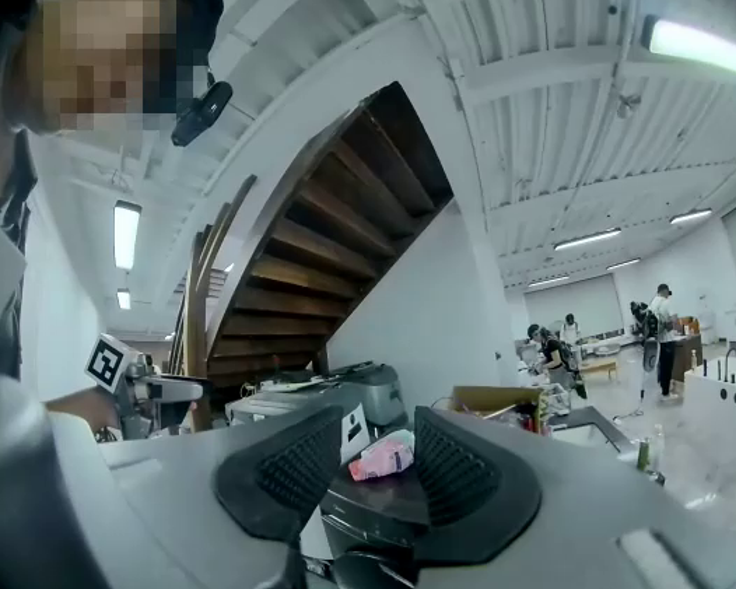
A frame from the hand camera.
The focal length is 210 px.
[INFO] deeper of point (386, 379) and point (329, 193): point (386, 379)
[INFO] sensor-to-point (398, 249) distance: 6.5 ft
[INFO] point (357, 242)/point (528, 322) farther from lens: point (528, 322)
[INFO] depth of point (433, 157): 4.5 ft
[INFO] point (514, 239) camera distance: 9.6 ft
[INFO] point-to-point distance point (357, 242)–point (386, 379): 3.6 ft
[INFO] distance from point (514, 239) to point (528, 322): 10.6 ft
